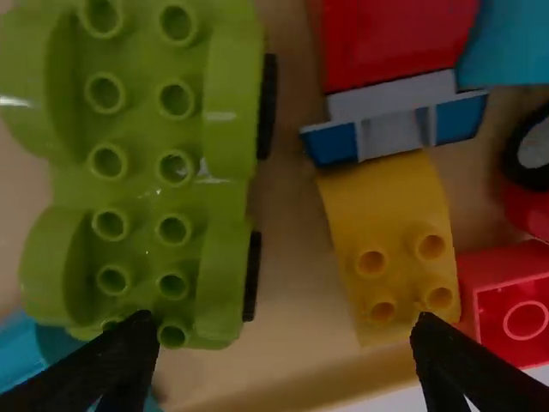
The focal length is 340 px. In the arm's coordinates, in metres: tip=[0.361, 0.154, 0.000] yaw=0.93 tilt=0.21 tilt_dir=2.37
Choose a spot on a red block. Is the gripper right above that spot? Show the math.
Red block: at (376, 40)
Where the gripper would land: (281, 291)
Gap right in the image ≈ 0.022 m
Gap up in the image ≈ 0.075 m
Image right, in the arm's axes = (cos(yaw), sin(yaw)) = (cos(0.93), sin(0.93)) = (0.598, 0.802)
Image up, in the arm's axes = (-sin(yaw), cos(yaw)) = (-0.802, 0.598)
Move = gap right * image right + gap up * image up = 0.022 * (0.598, 0.802) + 0.075 * (-0.802, 0.598) = (-0.047, 0.062) m
Goal = tip + move = (0.361, 0.154) + (-0.047, 0.062) = (0.314, 0.216) m
Length of the move = sqrt((-0.047)^2 + 0.062^2) = 0.078 m
Lined up (within 0.02 m)? 0.078 >= 0.02, so no
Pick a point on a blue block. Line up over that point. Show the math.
Blue block: at (460, 116)
Where the gripper would land: (281, 291)
Gap right in the image ≈ 0.047 m
Gap up in the image ≈ 0.059 m
Image right, in the arm's axes = (cos(yaw), sin(yaw)) = (cos(0.93), sin(0.93)) = (0.598, 0.802)
Image up, in the arm's axes = (-sin(yaw), cos(yaw)) = (-0.802, 0.598)
Move = gap right * image right + gap up * image up = 0.047 * (0.598, 0.802) + 0.059 * (-0.802, 0.598) = (-0.019, 0.073) m
Goal = tip + move = (0.361, 0.154) + (-0.019, 0.073) = (0.342, 0.227) m
Length of the move = sqrt((-0.019)^2 + 0.073^2) = 0.075 m
Lined up before the move (within 0.02 m)? 0.075 >= 0.02, so no
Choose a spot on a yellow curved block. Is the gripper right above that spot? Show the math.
Yellow curved block: at (386, 206)
Where the gripper would land: (281, 291)
Gap right in the image ≈ 0.028 m
Gap up in the image ≈ 0.036 m
Image right, in the arm's axes = (cos(yaw), sin(yaw)) = (cos(0.93), sin(0.93)) = (0.598, 0.802)
Image up, in the arm's axes = (-sin(yaw), cos(yaw)) = (-0.802, 0.598)
Move = gap right * image right + gap up * image up = 0.028 * (0.598, 0.802) + 0.036 * (-0.802, 0.598) = (-0.012, 0.044) m
Goal = tip + move = (0.361, 0.154) + (-0.012, 0.044) = (0.349, 0.198) m
Length of the move = sqrt((-0.012)^2 + 0.044^2) = 0.046 m
Lined up (within 0.02 m)? 0.046 >= 0.02, so no
